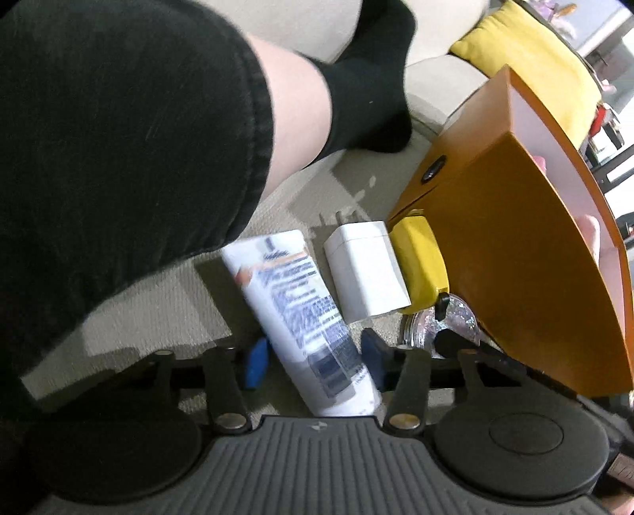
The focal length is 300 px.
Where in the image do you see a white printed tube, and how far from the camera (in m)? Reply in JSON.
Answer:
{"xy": [304, 317], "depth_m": 0.137}

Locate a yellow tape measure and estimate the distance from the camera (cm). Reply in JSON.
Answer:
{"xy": [421, 264], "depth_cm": 15.3}

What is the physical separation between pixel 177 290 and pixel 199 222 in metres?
0.076

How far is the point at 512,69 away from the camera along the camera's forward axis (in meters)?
0.203

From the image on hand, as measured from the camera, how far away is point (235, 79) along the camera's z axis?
0.240ft

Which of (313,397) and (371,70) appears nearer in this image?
(313,397)

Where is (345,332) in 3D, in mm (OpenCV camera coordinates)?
(12, 33, 144)

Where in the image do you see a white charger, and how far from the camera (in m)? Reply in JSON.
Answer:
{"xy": [367, 268], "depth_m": 0.157}

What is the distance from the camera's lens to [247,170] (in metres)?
0.091

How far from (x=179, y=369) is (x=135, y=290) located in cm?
8.1

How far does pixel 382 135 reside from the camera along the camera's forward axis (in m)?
0.241

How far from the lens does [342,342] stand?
0.140m

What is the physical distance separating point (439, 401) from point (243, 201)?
18.7 cm

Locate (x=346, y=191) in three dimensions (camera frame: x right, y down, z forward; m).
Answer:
(0.020, -0.056, 0.218)

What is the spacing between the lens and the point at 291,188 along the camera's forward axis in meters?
0.199

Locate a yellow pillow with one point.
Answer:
(530, 51)

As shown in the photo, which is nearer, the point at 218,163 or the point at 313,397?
the point at 218,163

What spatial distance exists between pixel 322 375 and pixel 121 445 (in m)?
0.099

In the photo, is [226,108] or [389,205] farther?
[389,205]

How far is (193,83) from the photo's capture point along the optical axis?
6.3 cm

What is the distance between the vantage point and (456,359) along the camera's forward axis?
0.298ft

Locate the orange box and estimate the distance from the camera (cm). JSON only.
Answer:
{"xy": [515, 245], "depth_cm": 14.2}

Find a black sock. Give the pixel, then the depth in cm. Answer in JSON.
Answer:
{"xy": [365, 80], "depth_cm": 20.5}
